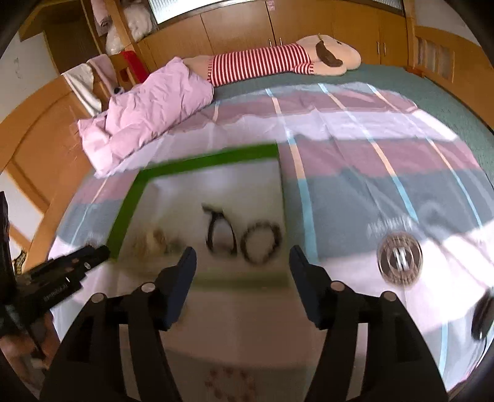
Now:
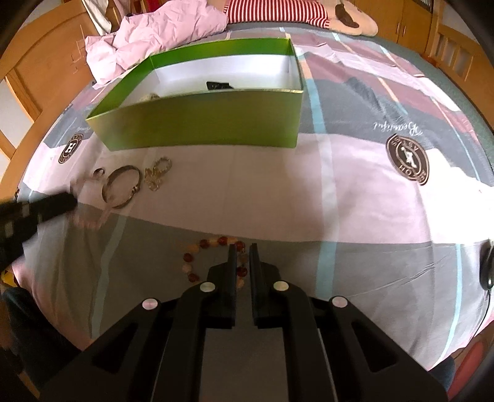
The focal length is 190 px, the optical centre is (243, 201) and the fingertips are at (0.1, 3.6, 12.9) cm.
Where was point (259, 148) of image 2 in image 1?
[257, 292]
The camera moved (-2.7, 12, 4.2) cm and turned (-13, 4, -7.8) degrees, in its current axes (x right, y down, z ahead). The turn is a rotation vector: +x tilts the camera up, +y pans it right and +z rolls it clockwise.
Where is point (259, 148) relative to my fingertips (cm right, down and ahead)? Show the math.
Same point in image 1: (257, 292)
Lens distortion: too large to triangulate
Depth ≈ 20.2 cm
Right of the camera = (x - centre x) * depth / focal length = (259 - 243) * 20.2 / 190 = 1.7 cm
Down from the camera = (y - centre y) * depth / focal length = (148 - 201) * 20.2 / 190 = -5.6 cm
Offset = (right, down, depth) - fingertips = (1.7, -5.6, 20.2) - (0.1, 3.6, 12.9) = (1.6, -9.2, 7.3) cm
Would the fingertips close on that exact spot? no
